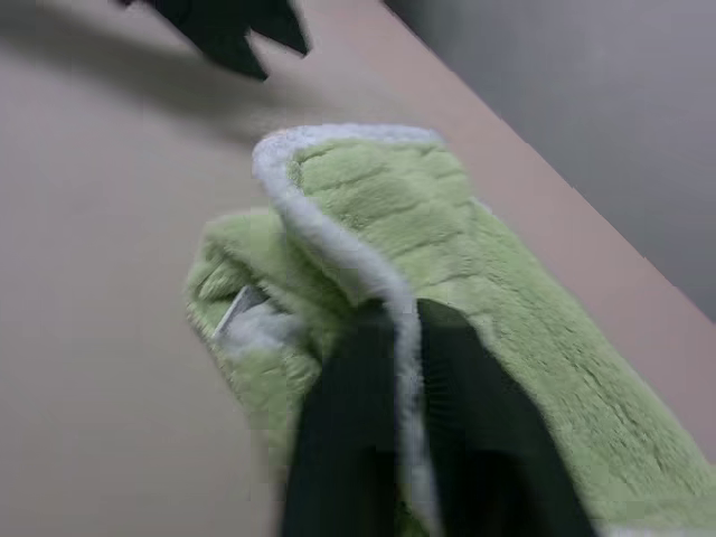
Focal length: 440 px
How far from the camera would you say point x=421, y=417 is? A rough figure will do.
Its depth is about 7 cm.
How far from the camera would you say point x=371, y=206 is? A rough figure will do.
Its depth is about 12 cm.
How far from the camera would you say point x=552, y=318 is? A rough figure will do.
Its depth is about 12 cm.
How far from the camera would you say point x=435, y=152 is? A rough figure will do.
Its depth is about 15 cm.
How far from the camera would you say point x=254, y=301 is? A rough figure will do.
Its depth is about 12 cm.
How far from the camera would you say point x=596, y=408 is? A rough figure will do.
Its depth is about 11 cm.
